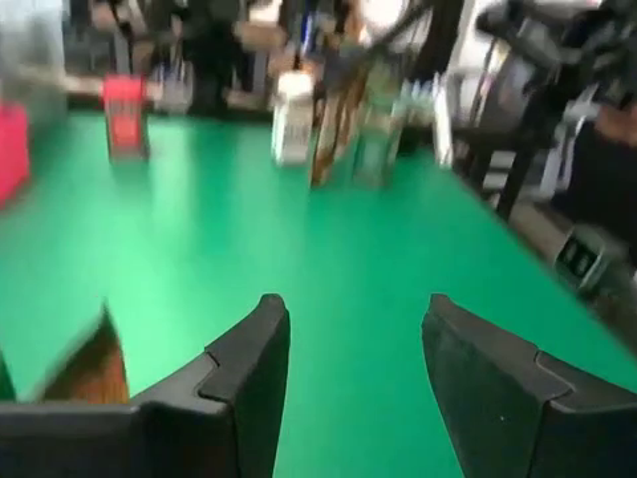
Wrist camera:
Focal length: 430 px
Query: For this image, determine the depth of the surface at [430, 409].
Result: 27.5 cm
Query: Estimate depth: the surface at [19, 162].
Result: 44.0 cm
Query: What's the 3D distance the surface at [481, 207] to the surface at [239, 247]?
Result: 32.0 cm
